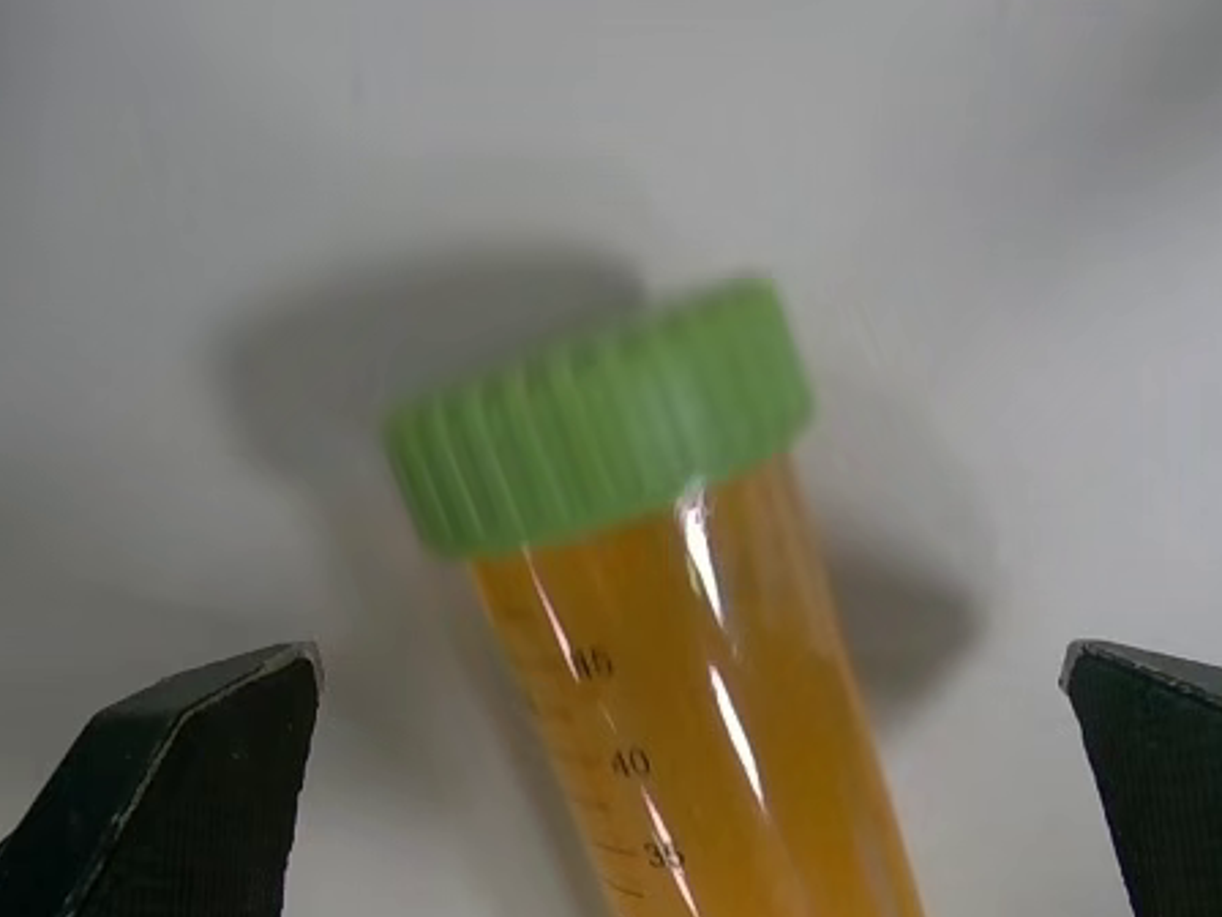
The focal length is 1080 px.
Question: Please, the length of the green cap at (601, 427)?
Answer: It's about 3.5 cm long.

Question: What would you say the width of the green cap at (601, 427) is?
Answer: Close to 1.5 cm.

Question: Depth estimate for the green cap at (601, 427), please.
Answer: The green cap at (601, 427) sits about 8.3 cm away.

